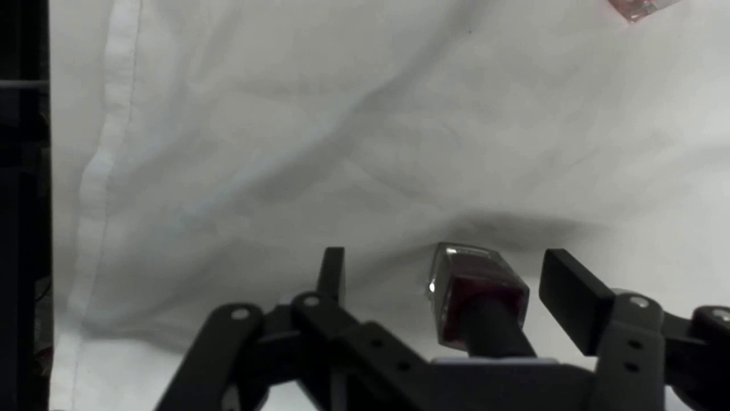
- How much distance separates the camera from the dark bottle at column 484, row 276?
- The camera is 14 cm from the dark bottle at column 484, row 276.
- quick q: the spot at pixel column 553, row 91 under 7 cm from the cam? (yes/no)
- no
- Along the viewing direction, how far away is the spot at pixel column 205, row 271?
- It's roughly 19 cm from the lens.
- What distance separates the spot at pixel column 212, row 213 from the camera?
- About 18 cm from the camera.
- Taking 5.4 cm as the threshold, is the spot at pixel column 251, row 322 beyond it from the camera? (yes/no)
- yes
